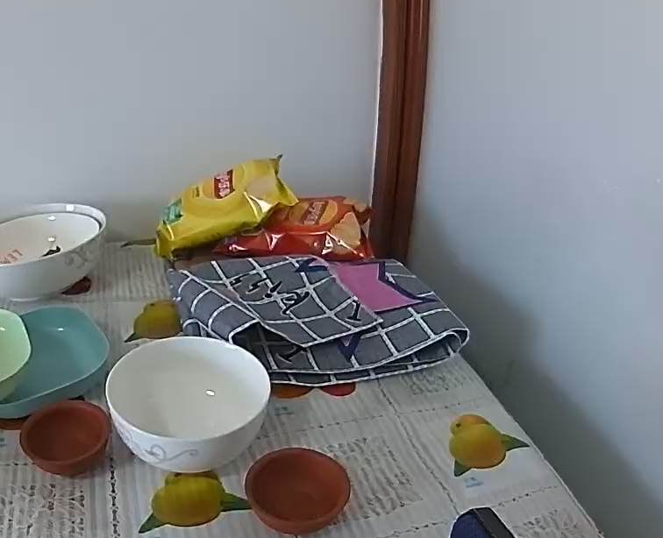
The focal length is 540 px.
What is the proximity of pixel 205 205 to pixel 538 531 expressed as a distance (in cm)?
51.6

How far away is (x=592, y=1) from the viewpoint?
1.546 ft

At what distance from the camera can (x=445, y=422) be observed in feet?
1.512

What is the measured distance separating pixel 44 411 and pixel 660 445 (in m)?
0.564

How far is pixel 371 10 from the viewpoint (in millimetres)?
760

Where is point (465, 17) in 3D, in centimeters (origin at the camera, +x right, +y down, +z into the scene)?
(19.2, -34.1, 66.4)

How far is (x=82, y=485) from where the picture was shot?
34.4cm

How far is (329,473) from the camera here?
1.178ft

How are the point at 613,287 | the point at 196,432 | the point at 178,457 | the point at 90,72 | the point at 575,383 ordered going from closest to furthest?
1. the point at 178,457
2. the point at 196,432
3. the point at 613,287
4. the point at 575,383
5. the point at 90,72

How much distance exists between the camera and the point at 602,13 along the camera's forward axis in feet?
1.522

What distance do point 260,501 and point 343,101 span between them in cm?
63.3

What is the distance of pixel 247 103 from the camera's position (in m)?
0.753

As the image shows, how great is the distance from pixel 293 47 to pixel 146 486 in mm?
626

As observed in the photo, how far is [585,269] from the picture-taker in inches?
21.32

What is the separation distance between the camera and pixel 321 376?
484 millimetres

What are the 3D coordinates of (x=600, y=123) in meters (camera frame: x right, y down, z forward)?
(0.282, -0.157, 0.500)

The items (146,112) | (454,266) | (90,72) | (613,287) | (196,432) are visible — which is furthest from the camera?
(454,266)

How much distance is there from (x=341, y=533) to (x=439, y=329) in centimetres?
22.9

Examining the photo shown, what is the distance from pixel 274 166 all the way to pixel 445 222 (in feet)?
0.866

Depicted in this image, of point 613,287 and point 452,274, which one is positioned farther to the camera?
point 452,274

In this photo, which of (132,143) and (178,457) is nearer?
(178,457)

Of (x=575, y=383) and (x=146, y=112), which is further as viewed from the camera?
(x=146, y=112)

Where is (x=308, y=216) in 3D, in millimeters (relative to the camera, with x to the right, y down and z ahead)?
(-28, -66, 686)
